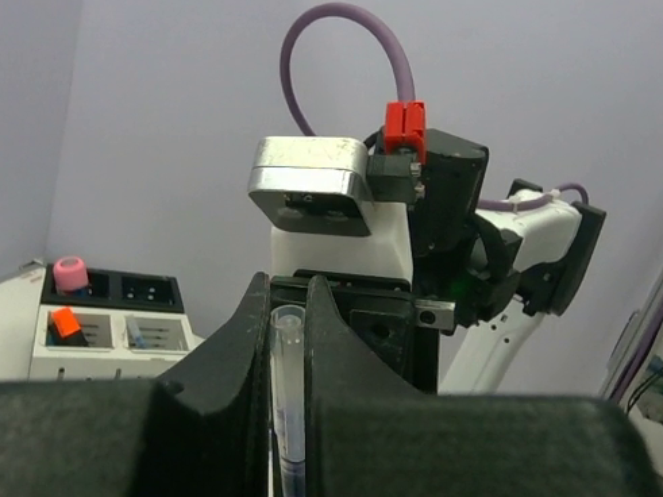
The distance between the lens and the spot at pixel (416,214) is 26.2 cm.
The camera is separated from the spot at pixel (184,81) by 88.6 cm.
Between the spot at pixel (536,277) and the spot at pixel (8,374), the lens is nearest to the spot at pixel (536,277).
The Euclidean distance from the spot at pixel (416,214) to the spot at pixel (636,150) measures 62.5 cm.
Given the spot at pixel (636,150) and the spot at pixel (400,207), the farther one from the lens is the spot at pixel (636,150).
